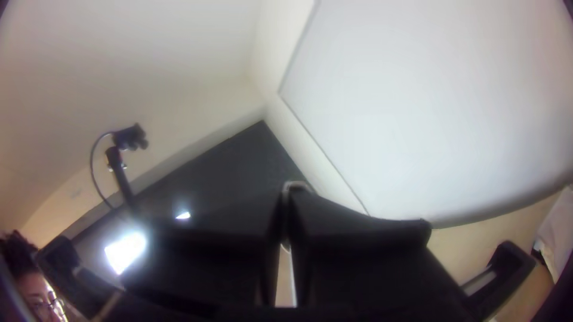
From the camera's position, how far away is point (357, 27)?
782 mm

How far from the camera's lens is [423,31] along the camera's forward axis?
549mm

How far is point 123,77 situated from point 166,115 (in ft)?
1.985

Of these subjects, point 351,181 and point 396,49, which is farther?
point 351,181

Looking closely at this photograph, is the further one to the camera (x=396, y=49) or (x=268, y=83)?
(x=268, y=83)

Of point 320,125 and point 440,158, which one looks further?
point 320,125

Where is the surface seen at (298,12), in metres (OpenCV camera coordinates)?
(0.065, -0.696, 0.992)

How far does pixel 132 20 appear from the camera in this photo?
2.321 ft

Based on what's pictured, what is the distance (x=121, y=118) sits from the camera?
117.2cm

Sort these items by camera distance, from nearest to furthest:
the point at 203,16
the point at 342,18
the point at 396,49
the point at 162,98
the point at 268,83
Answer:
the point at 396,49
the point at 342,18
the point at 203,16
the point at 162,98
the point at 268,83

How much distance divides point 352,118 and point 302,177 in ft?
3.469

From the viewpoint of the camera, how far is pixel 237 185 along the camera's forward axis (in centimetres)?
179.3

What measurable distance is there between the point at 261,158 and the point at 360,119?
114.9 cm

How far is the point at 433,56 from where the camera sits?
0.568 meters

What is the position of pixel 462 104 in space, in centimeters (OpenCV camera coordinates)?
(65.3, -12.0, 54.9)

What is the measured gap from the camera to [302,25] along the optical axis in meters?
1.027

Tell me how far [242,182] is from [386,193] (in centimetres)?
123.0

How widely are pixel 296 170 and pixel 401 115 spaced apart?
134.3cm

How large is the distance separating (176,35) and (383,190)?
160.9cm

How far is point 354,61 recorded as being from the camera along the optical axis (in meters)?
0.905

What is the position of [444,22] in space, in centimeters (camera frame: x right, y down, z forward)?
(53.9, -38.9, 45.9)

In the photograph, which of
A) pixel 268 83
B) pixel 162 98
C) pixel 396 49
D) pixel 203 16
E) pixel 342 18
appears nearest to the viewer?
pixel 396 49

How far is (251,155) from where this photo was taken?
194.4cm
